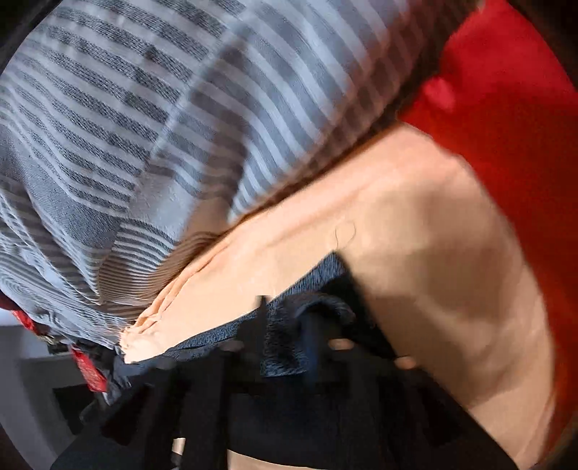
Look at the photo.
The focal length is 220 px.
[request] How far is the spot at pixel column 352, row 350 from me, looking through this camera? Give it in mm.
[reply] 80 mm
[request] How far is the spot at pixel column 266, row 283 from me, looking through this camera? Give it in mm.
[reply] 165 mm
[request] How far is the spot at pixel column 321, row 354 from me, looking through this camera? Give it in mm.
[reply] 79 mm
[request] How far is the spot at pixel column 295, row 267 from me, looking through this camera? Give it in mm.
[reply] 150 mm
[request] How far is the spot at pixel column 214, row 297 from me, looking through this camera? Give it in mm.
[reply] 208 mm
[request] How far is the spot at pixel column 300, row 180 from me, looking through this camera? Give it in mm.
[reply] 147 mm
